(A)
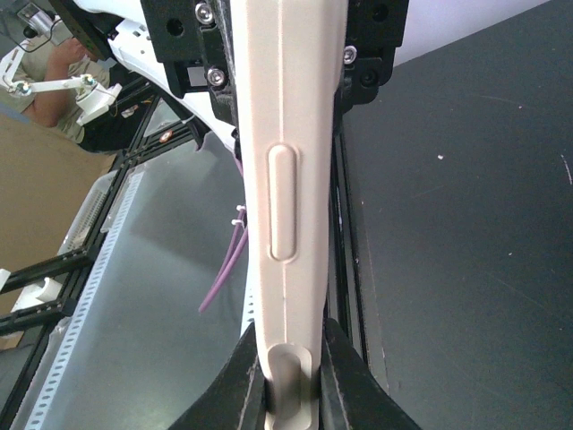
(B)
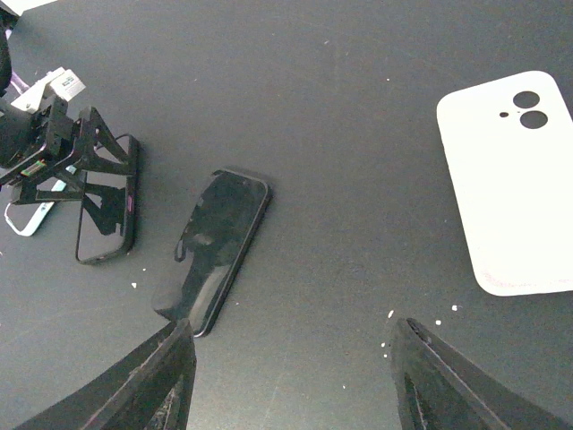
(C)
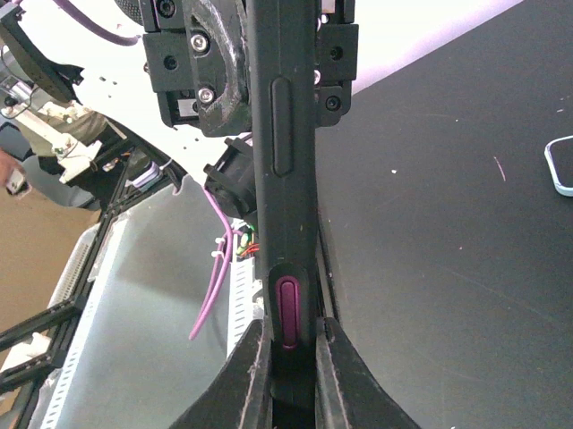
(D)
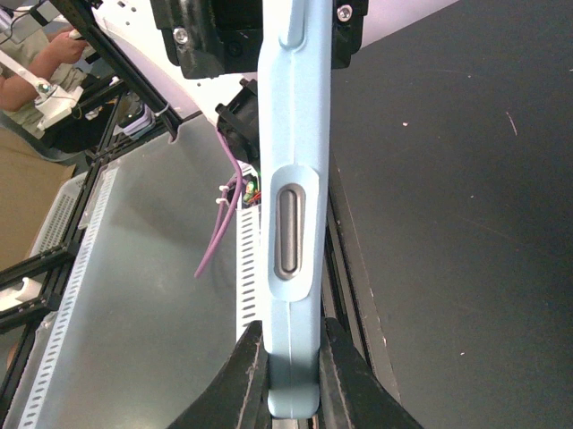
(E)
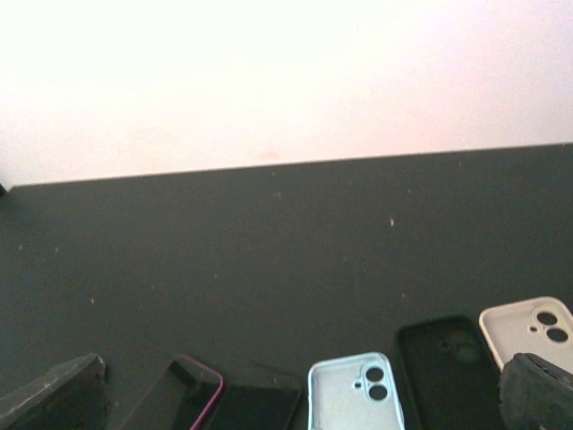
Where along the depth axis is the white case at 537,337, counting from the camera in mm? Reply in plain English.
Approximately 354 mm.
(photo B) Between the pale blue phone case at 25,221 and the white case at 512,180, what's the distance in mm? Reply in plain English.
537 mm
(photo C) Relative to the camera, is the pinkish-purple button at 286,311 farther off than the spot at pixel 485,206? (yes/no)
no
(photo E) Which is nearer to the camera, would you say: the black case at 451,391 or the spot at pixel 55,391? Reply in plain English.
Going with the spot at pixel 55,391.
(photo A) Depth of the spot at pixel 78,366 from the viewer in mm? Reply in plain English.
Roughly 545 mm.
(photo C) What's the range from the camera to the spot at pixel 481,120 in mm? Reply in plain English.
Estimated at 467 mm.
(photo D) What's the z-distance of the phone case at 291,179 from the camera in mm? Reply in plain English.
67 mm from the camera.
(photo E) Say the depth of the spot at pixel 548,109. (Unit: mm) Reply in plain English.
About 515 mm.
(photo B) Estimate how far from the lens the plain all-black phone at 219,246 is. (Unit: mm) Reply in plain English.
Close to 311 mm.
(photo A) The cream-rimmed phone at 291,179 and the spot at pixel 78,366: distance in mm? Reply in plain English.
That's roughly 638 mm.
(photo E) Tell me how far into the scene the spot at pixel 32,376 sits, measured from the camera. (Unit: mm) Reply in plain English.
It's roughly 476 mm from the lens.
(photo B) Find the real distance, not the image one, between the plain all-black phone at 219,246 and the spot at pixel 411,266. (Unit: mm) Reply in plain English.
~160 mm
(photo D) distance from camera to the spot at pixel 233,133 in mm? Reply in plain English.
439 mm, roughly.
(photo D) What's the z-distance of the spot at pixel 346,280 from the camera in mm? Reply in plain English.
Looks like 404 mm.
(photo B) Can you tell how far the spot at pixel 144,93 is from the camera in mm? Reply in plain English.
I'd say 449 mm.
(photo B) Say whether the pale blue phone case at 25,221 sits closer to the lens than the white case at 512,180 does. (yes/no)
no
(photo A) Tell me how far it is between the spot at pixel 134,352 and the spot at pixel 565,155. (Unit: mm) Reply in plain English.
It's about 596 mm.
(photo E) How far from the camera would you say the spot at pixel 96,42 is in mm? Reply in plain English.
Estimated at 605 mm.
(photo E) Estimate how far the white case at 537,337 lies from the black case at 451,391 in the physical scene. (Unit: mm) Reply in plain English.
My estimate is 92 mm.
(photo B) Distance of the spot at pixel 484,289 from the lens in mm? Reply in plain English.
221 mm, roughly.
